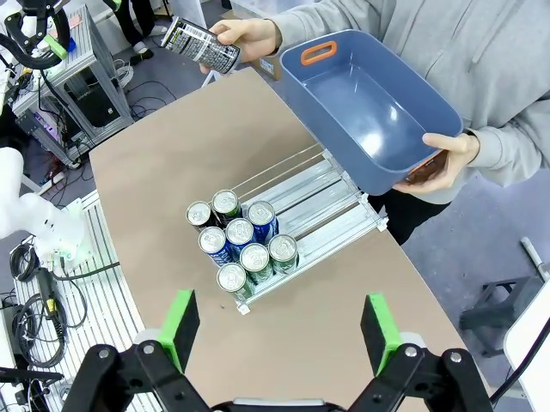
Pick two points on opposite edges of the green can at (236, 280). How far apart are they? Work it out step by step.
True span ≈ 4.8 cm
Edges: (222, 289), (246, 275)
Apparent span = √((246 − 222)² + (289 − 275)²) = 28 px
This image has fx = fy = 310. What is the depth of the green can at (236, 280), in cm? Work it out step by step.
Depth = focal length × true span / apparent span = 310 × 4.8 / 28 = 53.1 cm
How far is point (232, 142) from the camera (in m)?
0.815
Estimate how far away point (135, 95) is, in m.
2.174
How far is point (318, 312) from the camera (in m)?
0.629
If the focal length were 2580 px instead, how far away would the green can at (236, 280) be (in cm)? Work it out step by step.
Depth = focal length × true span / apparent span = 2580 × 4.8 / 28 = 442.3 cm
